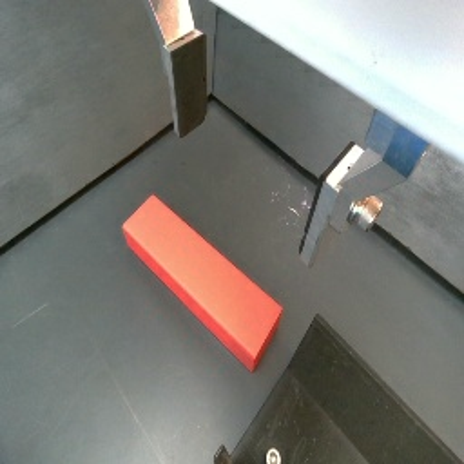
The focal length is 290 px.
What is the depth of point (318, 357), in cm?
20.8
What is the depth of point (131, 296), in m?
0.258
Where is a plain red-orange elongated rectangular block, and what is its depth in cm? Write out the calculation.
Pixel: (229, 303)
Endpoints: (137, 210), (268, 341)
Apparent size = √((268 - 137)² + (341 - 210)²) = 185 px
Actual size ≈ 15.1 cm
Distance = focal length × actual size / apparent size = 290 × 15.1 / 185 = 23.7 cm
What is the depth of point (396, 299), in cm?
25.6
